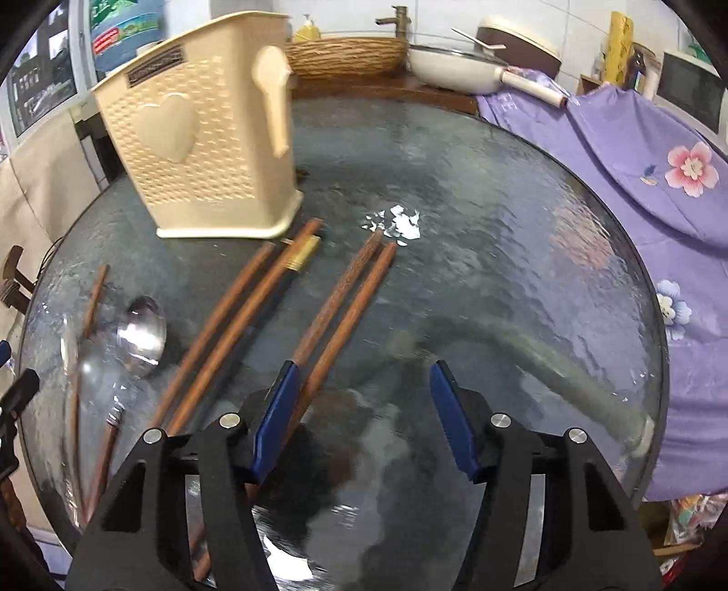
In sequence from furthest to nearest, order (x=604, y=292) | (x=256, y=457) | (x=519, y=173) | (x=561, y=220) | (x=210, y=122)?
(x=519, y=173) → (x=561, y=220) → (x=604, y=292) → (x=210, y=122) → (x=256, y=457)

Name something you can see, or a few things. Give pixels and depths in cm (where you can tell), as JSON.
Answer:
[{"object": "cream perforated utensil holder", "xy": [200, 150], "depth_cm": 13.9}, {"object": "pan", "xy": [455, 68], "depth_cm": 49.5}, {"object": "wooden-handled spoon", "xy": [141, 337], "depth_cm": 12.1}, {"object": "woven basket", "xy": [351, 55], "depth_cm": 53.8}, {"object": "purple flowered cloth", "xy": [637, 182]}]

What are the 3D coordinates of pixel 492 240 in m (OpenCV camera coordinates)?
(0.100, -0.042, 0.200)

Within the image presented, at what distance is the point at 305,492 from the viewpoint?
10.0cm

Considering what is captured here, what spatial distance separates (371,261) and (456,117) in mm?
414

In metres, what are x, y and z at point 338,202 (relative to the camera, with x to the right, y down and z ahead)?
(-0.021, -0.077, 0.227)

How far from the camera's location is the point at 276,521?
0.293 feet

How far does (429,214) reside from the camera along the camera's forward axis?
21.7 cm

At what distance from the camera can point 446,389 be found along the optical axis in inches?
3.73

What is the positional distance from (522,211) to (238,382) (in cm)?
26.8

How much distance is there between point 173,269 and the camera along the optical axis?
0.597ft

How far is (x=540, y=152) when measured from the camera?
341mm

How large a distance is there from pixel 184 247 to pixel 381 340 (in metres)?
0.178

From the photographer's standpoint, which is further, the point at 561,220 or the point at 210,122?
the point at 561,220

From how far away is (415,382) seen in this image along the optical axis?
0.134 m

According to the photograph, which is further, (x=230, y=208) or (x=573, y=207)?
(x=573, y=207)

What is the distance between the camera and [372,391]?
0.131 meters

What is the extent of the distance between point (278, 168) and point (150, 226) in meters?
0.172
